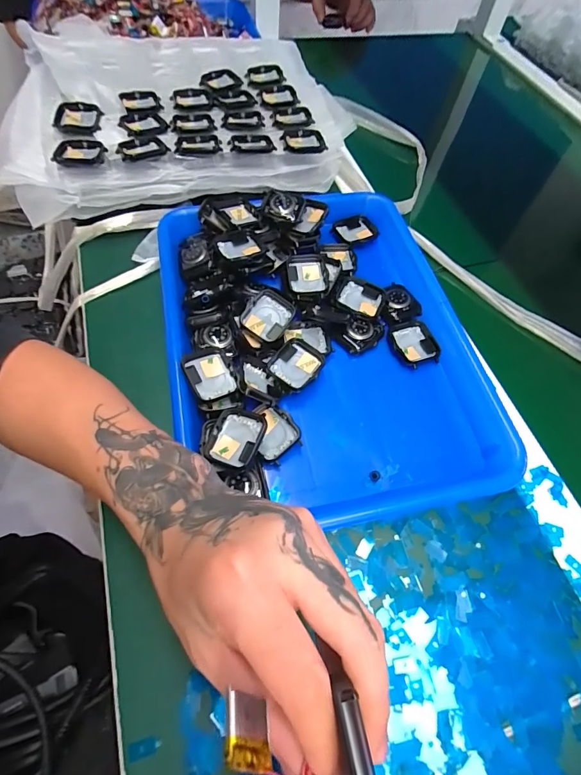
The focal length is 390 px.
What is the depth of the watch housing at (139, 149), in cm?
40.9
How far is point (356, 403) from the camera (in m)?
0.324
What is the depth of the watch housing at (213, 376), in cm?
30.8
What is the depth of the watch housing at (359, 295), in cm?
36.3
